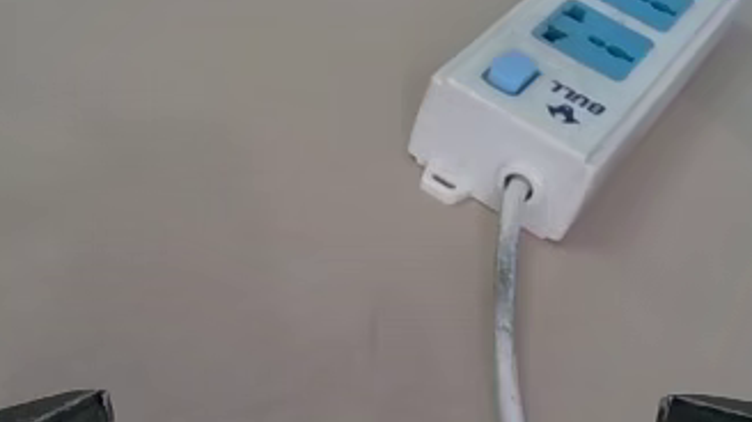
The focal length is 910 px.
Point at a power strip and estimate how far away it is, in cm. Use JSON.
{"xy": [544, 102], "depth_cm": 27.3}
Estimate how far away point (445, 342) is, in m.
0.264
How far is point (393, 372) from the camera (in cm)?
25.5
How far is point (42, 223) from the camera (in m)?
0.260
